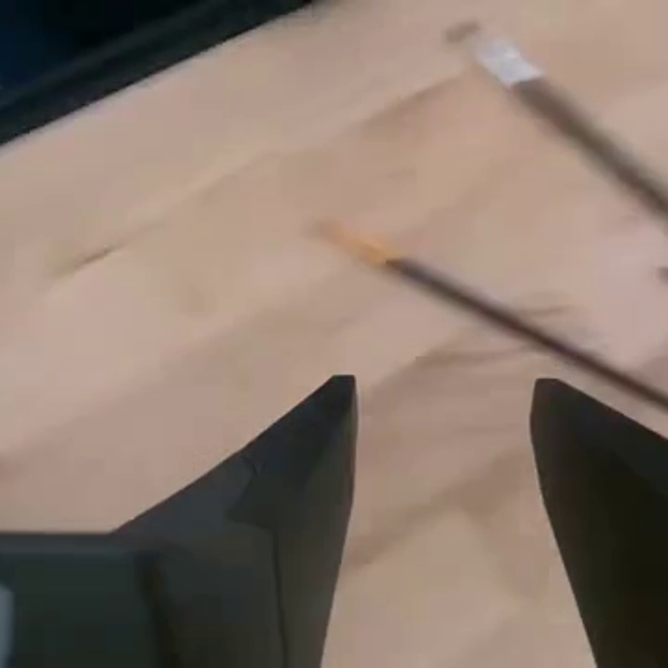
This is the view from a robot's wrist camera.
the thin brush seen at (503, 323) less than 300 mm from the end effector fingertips Yes
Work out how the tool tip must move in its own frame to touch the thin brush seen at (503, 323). Right: 30 mm, down: 20 mm, forward: 121 mm
